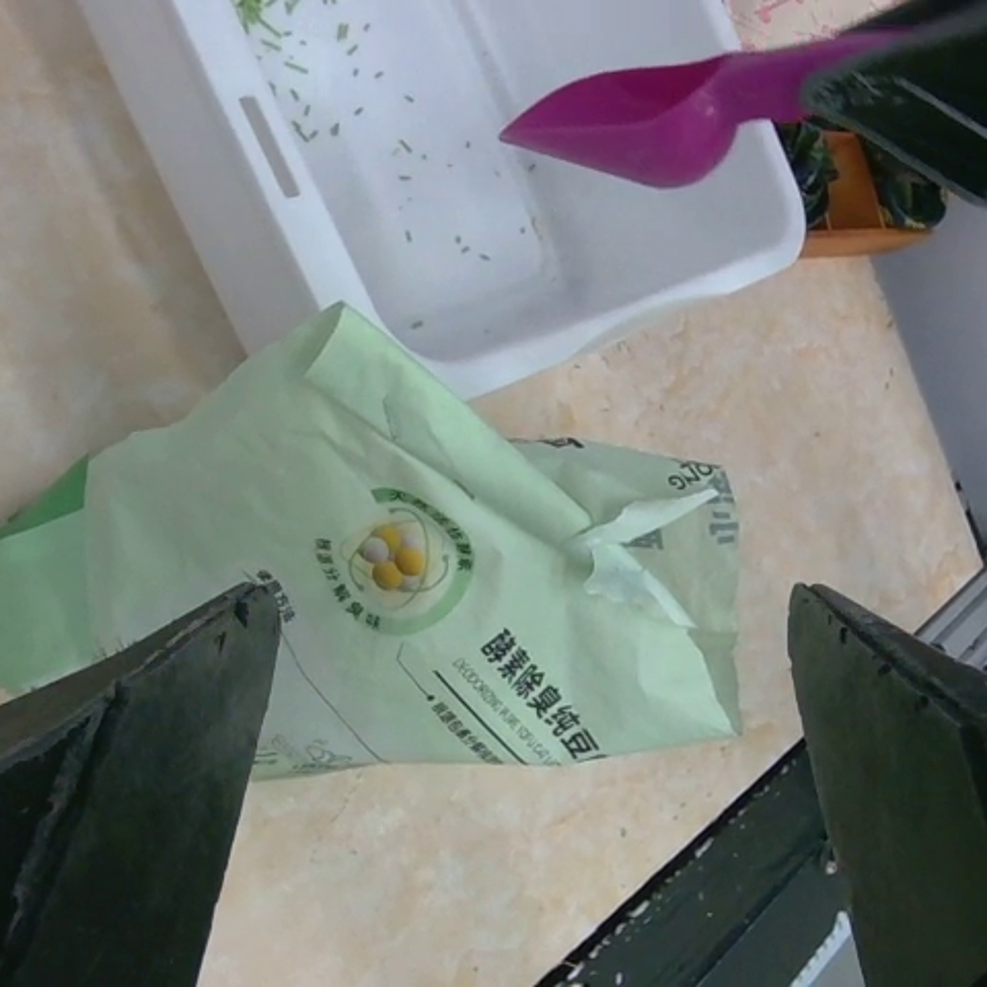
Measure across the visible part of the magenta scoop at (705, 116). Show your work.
True size ≈ 4.1 cm
Opposite edges: (697, 63), (714, 167)
Size in pixels = √((714 − 697)² + (167 − 63)²) = 105 px
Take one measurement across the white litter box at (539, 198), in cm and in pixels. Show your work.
True size ≈ 32.7 cm
Opposite edges: (173, 198), (796, 198)
Size in pixels = 796 − 173 = 623 px
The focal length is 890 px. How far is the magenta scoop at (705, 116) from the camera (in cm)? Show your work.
Distance from the camera = focal length × true size / size in pixels = 890 × 4.1 / 105 = 34.8 cm
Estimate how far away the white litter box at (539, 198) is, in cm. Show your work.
Distance from the camera = focal length × true size / size in pixels = 890 × 32.7 / 623 = 46.7 cm
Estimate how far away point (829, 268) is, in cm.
78.1
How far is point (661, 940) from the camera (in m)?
0.527
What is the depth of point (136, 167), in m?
0.430
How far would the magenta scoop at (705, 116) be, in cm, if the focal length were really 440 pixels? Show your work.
Distance from the camera = focal length × true size / size in pixels = 440 × 4.1 / 105 = 17.2 cm
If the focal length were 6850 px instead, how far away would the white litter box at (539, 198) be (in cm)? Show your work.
Distance from the camera = focal length × true size / size in pixels = 6850 × 32.7 / 623 = 359.5 cm
